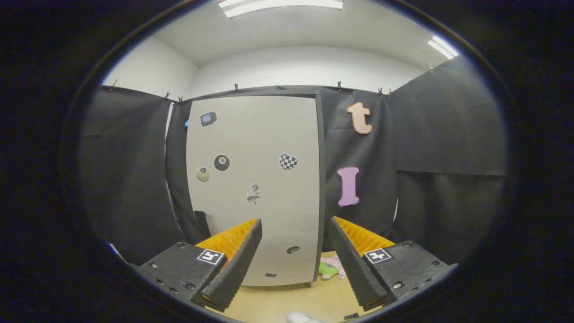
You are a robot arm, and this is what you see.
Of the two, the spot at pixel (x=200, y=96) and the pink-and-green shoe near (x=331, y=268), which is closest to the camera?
The pink-and-green shoe near (x=331, y=268)
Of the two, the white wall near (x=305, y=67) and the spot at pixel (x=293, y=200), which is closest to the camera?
The spot at pixel (x=293, y=200)
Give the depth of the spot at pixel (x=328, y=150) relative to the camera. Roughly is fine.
98 centimeters
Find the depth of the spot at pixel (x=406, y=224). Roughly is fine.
78 centimeters
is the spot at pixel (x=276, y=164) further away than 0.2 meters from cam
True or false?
True
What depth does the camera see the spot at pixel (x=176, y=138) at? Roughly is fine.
98 centimeters
